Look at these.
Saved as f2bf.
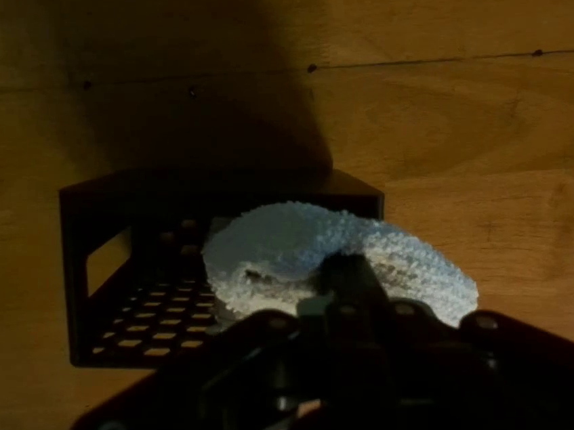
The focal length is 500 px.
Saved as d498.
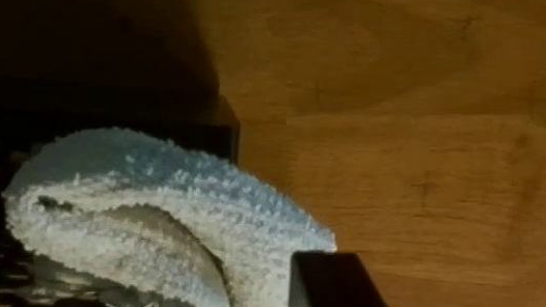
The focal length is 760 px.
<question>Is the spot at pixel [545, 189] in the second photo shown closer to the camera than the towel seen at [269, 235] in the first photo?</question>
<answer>no</answer>
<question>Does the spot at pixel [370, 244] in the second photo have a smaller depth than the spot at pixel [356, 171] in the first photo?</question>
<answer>no</answer>
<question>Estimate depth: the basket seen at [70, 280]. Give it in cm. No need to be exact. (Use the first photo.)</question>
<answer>around 21 cm</answer>
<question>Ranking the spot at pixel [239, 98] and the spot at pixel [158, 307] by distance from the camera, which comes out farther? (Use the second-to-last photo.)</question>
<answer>the spot at pixel [239, 98]</answer>
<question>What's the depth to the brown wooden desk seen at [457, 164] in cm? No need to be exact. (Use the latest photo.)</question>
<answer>around 39 cm</answer>
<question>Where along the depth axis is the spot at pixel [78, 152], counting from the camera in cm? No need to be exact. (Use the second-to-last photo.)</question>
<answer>around 32 cm</answer>
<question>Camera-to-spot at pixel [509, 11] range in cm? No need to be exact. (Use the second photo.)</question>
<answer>around 38 cm</answer>
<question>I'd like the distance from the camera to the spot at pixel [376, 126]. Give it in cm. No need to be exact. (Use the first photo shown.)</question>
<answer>around 33 cm</answer>
